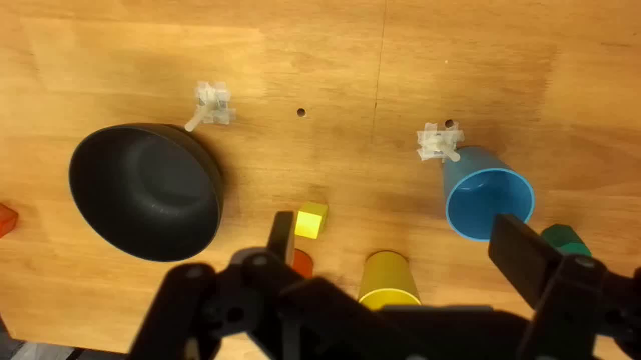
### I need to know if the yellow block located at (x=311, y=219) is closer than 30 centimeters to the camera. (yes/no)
No.

